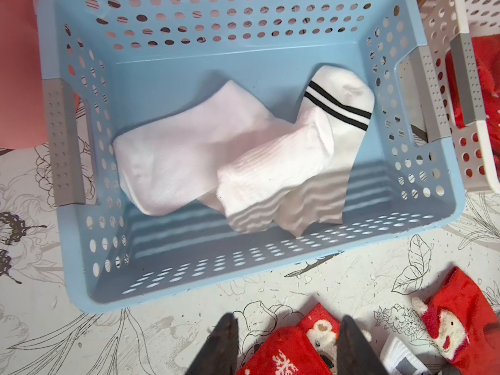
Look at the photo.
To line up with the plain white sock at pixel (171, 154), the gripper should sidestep left.
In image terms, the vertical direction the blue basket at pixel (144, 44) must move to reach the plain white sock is down.
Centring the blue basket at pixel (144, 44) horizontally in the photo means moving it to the right.
